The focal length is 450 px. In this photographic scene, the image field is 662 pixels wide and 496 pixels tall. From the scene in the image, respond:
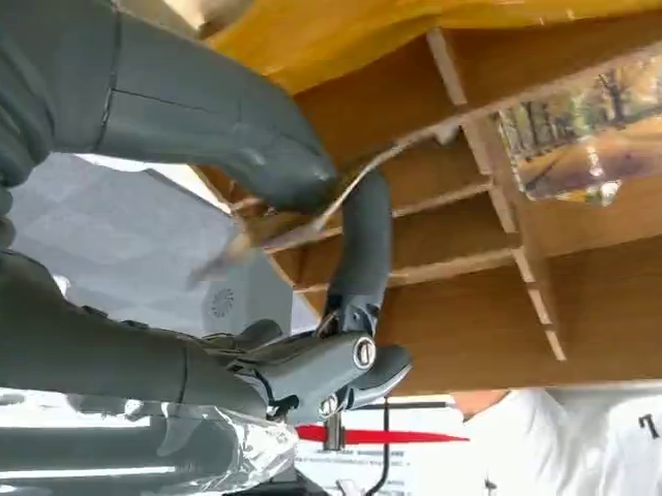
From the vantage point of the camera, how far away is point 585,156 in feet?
0.592

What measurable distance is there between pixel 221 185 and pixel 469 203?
0.325 feet

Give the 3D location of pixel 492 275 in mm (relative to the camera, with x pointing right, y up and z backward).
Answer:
(84, -14, -236)

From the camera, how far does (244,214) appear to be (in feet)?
0.614

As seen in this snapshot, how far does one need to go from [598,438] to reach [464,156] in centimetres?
68.0

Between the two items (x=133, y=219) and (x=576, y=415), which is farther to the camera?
(x=133, y=219)

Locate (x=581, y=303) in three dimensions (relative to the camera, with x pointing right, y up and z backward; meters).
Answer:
(0.116, -0.026, -0.209)

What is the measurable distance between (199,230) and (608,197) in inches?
75.29

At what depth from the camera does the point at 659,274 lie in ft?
0.659

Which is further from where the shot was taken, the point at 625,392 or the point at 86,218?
the point at 86,218

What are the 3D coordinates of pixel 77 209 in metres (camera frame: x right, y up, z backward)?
(-1.055, 0.161, -1.819)

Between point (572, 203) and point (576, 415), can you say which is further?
point (576, 415)

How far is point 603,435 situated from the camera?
65.9 cm

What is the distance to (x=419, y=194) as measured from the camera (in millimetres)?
161

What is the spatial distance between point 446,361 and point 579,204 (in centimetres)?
9.7

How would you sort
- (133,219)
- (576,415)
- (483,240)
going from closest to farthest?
(483,240) → (576,415) → (133,219)

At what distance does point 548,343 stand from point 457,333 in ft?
0.139

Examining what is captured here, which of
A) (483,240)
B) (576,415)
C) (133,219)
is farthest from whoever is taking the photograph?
(133,219)

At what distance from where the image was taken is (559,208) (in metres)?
0.204

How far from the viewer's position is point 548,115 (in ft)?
0.564

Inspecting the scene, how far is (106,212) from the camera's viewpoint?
6.032ft

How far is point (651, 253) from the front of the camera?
207mm

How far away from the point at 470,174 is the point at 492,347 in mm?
104
